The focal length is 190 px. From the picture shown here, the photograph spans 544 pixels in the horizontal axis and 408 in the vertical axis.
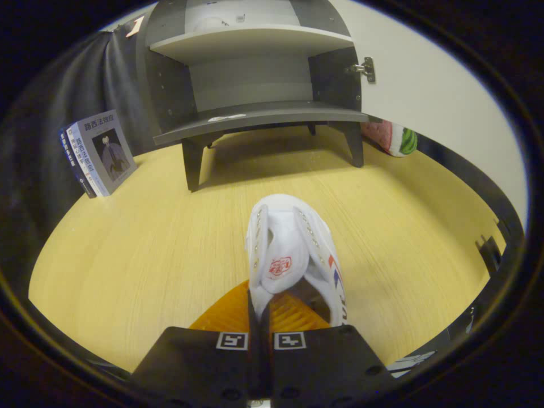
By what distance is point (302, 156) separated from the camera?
42.7 centimetres

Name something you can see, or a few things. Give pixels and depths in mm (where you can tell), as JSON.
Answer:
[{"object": "wooden floor", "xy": [132, 255], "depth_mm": 201}, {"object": "white shoe", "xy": [291, 255]}, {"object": "metal hinge", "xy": [364, 69]}, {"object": "dark grey shoe cabinet", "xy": [256, 116], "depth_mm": 243}]

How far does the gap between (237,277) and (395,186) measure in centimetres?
32.4

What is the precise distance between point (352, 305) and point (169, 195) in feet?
1.196

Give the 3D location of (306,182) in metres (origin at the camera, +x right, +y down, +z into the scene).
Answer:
(0.062, -0.043, 0.323)

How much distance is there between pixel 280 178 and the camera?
344 mm

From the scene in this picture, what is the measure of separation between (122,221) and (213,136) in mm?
258

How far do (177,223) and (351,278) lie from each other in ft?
0.816

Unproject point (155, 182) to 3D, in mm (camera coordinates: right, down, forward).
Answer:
(-283, -63, 388)

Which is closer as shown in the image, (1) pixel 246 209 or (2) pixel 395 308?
(2) pixel 395 308

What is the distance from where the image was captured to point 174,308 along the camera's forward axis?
140 millimetres

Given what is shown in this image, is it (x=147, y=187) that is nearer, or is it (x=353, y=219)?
(x=353, y=219)

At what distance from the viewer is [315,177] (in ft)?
1.114

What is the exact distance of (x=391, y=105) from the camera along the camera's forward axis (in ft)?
0.632

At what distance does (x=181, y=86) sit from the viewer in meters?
0.298

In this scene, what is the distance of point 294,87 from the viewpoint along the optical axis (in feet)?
1.531

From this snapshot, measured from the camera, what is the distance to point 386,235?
0.204 metres
